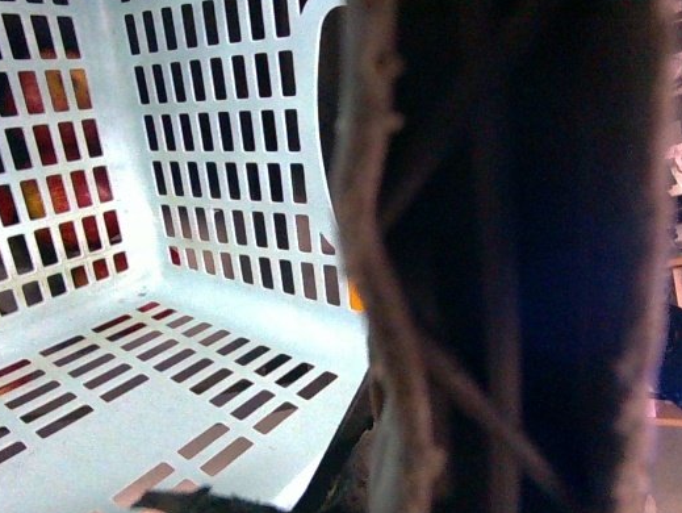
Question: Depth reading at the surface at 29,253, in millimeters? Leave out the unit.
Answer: 295

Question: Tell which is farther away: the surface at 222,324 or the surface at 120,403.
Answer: surface at 222,324

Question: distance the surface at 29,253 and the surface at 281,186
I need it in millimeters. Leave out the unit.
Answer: 147

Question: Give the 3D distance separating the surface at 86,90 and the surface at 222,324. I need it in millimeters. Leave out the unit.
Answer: 153

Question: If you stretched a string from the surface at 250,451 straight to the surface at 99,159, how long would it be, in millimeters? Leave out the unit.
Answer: 196

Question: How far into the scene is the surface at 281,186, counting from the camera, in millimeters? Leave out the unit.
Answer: 277

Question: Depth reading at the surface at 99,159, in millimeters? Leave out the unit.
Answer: 314

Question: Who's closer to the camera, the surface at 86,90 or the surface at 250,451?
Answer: surface at 250,451

